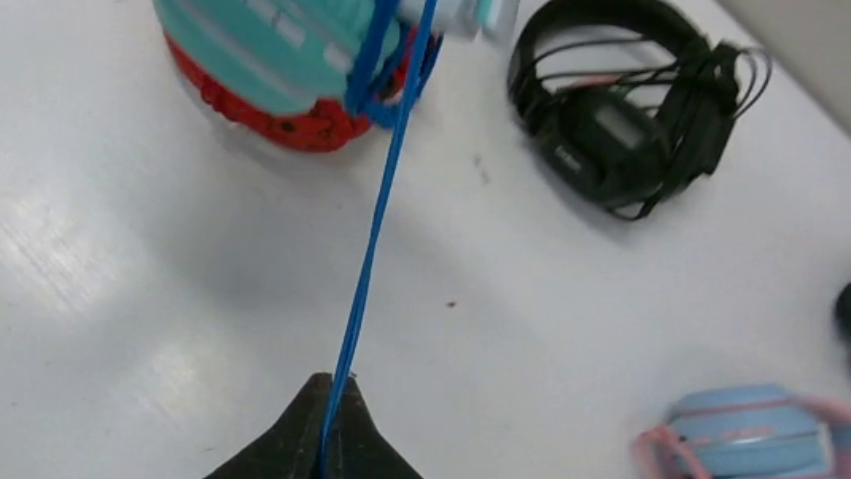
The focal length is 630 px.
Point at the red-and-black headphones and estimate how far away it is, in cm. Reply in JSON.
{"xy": [622, 155], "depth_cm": 41.3}
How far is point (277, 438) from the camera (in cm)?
10.2
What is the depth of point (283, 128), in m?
0.382
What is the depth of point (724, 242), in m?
0.499
